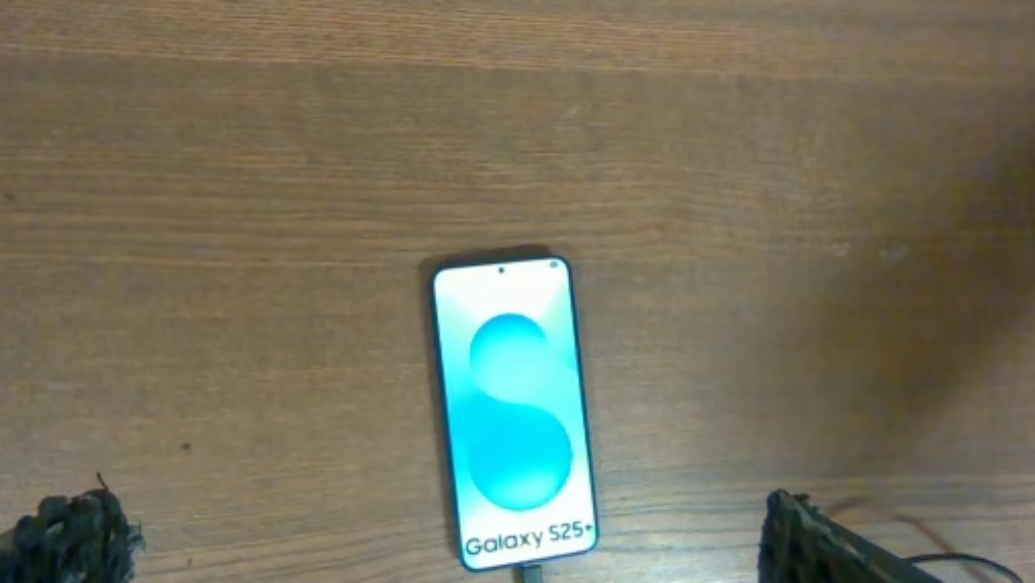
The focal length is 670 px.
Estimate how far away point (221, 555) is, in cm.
32.7
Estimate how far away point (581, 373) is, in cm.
35.6
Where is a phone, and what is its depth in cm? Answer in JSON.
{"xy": [504, 303], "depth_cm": 34.7}
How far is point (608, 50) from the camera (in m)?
0.374
